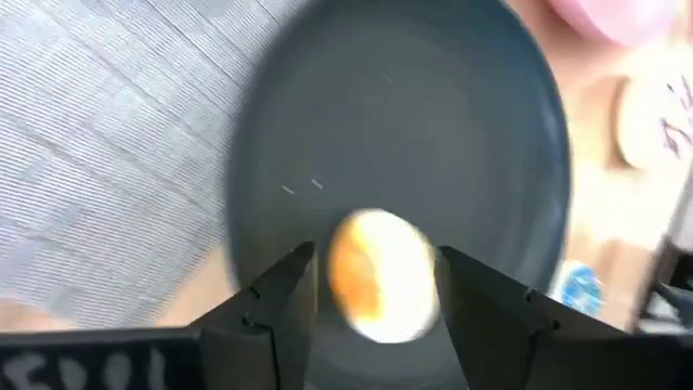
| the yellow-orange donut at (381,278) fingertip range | 31mm. |
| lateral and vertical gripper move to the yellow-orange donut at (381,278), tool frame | 2mm to the right, then 21mm down. |
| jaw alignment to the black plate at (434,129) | 34mm to the right, then 27mm up. |
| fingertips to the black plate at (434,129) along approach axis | 87mm. |
